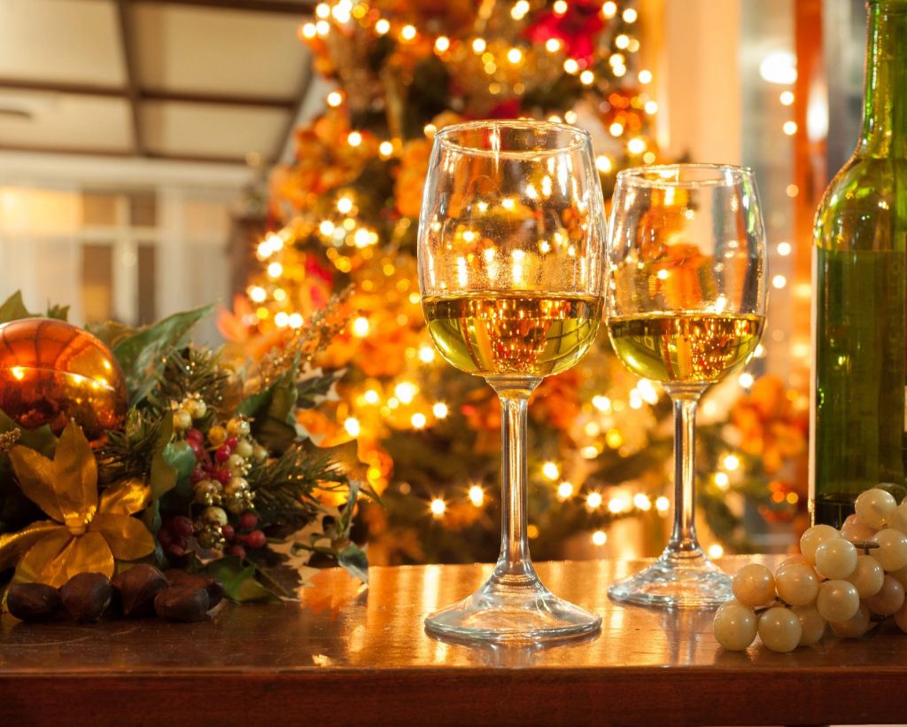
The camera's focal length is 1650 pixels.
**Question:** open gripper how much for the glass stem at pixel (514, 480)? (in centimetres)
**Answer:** I'd put it at 0.9 centimetres.

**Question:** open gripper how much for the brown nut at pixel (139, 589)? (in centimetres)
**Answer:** I'd put it at 2.0 centimetres.

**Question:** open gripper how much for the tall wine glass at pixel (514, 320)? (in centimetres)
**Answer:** I'd put it at 6.3 centimetres.

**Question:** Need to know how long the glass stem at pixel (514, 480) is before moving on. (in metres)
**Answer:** Roughly 0.076 metres at its longest.

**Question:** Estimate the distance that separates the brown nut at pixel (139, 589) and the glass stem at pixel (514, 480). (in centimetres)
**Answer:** 14.4 centimetres

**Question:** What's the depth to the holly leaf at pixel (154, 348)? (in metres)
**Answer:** 0.738 metres.

